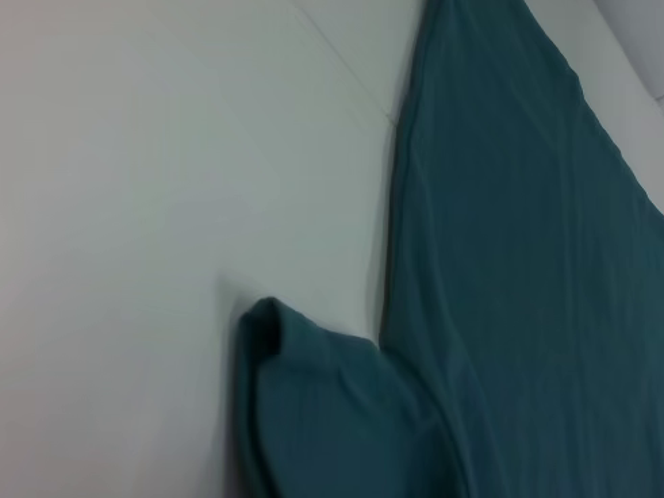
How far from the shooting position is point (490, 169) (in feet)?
1.487

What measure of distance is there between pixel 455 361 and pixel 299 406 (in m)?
0.099

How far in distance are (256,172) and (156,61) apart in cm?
4.9

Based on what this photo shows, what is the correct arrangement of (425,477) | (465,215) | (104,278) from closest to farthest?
1. (104,278)
2. (425,477)
3. (465,215)

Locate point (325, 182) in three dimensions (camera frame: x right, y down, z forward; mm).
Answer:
(-3, -25, 310)

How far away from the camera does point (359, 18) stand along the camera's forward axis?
39.2 centimetres

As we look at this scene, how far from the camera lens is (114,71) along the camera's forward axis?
23.5cm

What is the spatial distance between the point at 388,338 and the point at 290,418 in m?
0.068

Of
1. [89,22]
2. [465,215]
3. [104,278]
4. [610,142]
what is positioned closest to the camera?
[104,278]

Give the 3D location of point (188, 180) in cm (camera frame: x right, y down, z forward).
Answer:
(-4.3, -2.0, 24.4)

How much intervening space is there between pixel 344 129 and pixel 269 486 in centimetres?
16.4

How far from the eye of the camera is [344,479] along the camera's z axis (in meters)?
0.252

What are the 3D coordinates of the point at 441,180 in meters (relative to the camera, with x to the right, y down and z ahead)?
(0.052, -0.032, 0.393)

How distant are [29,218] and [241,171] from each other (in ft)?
0.295

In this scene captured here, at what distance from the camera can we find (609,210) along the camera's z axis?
0.620 metres

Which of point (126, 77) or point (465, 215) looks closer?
point (126, 77)

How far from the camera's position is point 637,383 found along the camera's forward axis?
20.58 inches

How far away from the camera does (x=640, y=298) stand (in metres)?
0.602

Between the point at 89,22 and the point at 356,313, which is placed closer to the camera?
the point at 89,22

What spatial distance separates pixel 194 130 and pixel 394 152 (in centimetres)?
13.4

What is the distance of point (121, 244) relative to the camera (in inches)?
8.32

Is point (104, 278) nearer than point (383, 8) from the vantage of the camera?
Yes

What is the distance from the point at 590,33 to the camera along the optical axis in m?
0.833
